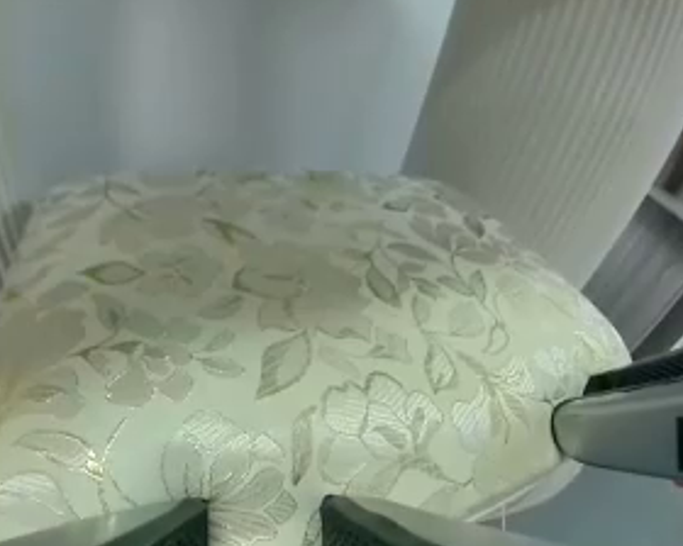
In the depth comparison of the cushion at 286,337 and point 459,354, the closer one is the cushion at 286,337.
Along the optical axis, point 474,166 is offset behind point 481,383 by 23.6 centimetres.
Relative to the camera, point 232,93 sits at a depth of 56.2 centimetres.
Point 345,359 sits 12.5 centimetres from the camera.
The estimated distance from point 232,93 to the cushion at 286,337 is 56.2 centimetres.
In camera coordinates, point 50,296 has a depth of 10.9 centimetres.
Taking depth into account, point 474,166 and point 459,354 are 28.2 centimetres apart.
